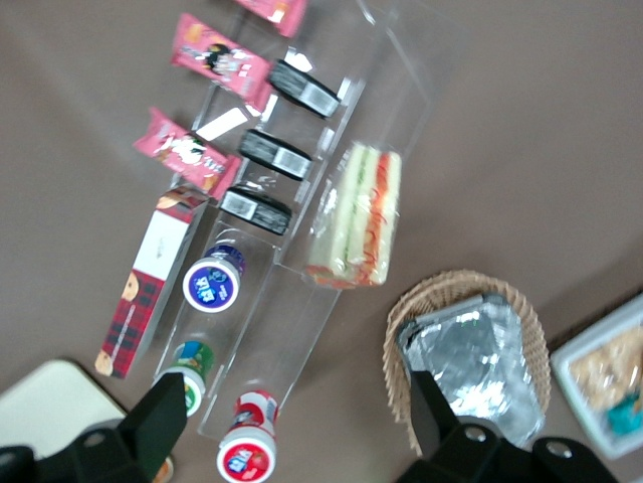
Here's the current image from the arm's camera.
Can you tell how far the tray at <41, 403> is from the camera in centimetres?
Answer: Roughly 59.4 centimeters
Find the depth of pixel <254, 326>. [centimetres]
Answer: Roughly 58.2 centimeters
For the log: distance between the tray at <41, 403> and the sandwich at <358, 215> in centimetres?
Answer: Roughly 60.0 centimeters
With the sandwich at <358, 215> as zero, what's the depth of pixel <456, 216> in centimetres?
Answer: Roughly 22.6 centimeters
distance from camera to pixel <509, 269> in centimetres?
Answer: Roughly 58.2 centimeters
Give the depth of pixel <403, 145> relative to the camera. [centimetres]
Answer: Roughly 53.4 centimeters
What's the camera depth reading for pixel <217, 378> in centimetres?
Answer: Roughly 59.6 centimeters
